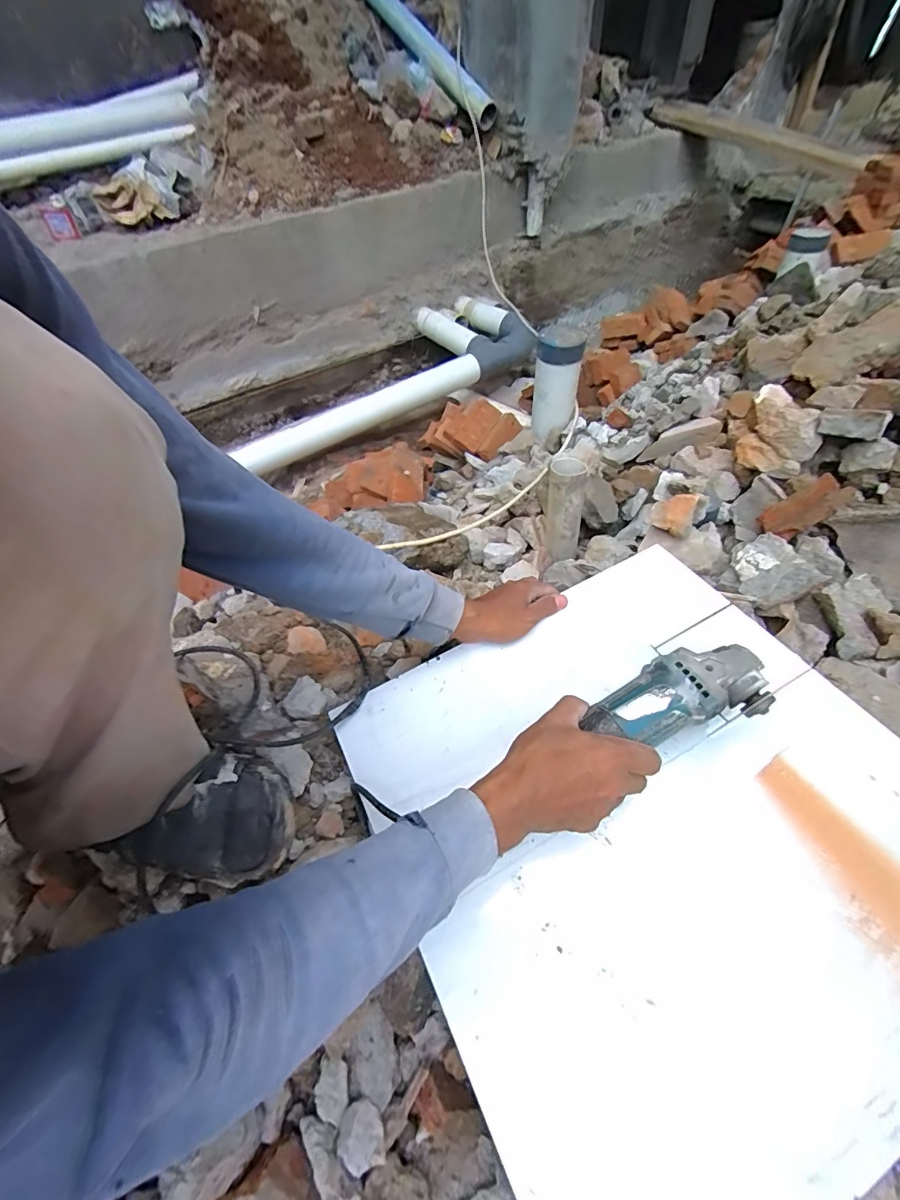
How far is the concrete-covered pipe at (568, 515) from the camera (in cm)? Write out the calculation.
Opposite edges: (569, 455), (553, 562)
Actual size ≈ 19.3 cm
Apparent size = √((569 - 553)² + (562 - 455)²) = 108 px
Focal length ≈ 460 px
Distance from the camera = focal length · actual size / apparent size = 460 · 19.3 / 108 = 82.2 cm
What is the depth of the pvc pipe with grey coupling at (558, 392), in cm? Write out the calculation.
Opposite edges: (563, 325), (547, 442)
Actual size ≈ 31.4 cm
Apparent size = √((563 - 547)² + (442 - 325)²) = 118 px
Distance from the camera = focal length · actual size / apparent size = 460 · 31.4 / 118 = 122.4 cm
